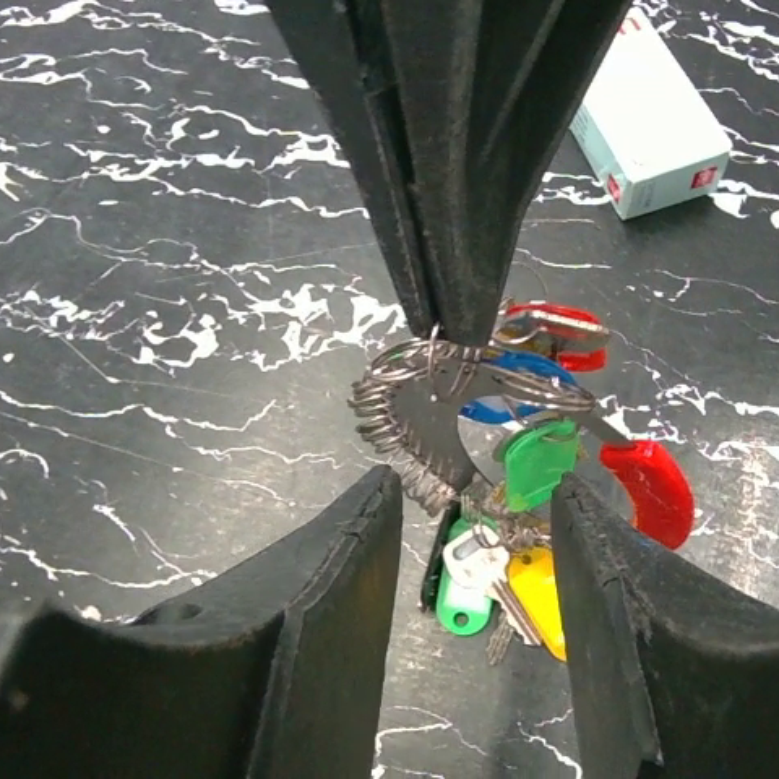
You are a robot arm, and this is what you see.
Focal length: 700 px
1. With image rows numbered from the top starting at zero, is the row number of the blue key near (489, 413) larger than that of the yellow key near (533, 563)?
no
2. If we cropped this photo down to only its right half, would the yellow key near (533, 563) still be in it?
yes
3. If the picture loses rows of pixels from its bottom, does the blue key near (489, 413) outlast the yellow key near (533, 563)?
yes
